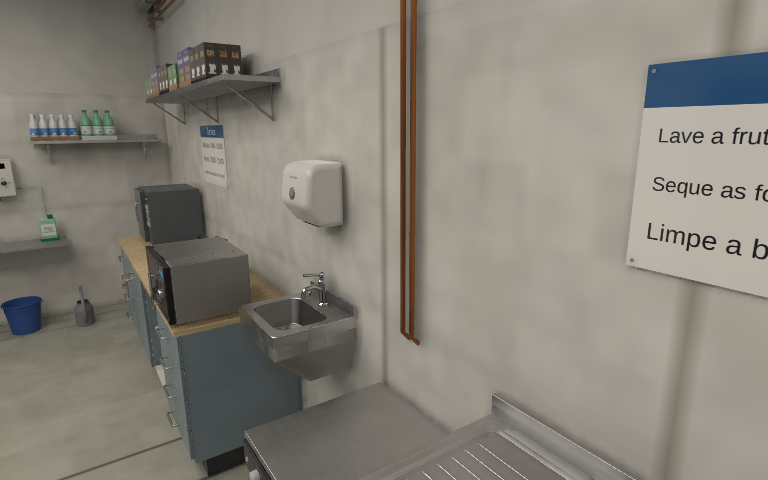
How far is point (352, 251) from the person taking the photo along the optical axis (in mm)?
1887

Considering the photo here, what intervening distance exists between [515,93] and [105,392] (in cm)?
322.1

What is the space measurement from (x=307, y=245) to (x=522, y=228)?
4.231 ft

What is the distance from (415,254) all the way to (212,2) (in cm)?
237.2

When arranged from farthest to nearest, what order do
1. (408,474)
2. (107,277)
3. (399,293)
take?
(107,277) → (399,293) → (408,474)

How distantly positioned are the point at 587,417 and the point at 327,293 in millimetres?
1251

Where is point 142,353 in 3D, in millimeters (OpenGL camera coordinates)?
(-1868, -878, -3641)

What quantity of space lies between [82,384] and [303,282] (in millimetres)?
2017

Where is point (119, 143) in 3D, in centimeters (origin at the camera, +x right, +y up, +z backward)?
(-249.6, 91.1, -444.3)

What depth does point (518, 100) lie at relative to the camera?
1.12m

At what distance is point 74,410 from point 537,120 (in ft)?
10.48

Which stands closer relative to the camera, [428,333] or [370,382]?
[428,333]

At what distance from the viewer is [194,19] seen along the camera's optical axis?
3313 millimetres

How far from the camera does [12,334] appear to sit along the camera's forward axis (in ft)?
13.12

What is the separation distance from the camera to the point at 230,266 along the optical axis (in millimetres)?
2249

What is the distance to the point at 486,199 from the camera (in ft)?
4.09

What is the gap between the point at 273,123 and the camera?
2.38 meters

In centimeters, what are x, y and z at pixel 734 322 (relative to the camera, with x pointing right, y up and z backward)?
(60.3, -14.2, -81.1)

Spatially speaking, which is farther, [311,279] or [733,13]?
[311,279]

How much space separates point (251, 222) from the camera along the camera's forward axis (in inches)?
113.39

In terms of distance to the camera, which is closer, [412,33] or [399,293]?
[412,33]

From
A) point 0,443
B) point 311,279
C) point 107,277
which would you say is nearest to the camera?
point 311,279

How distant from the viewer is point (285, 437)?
4.945ft
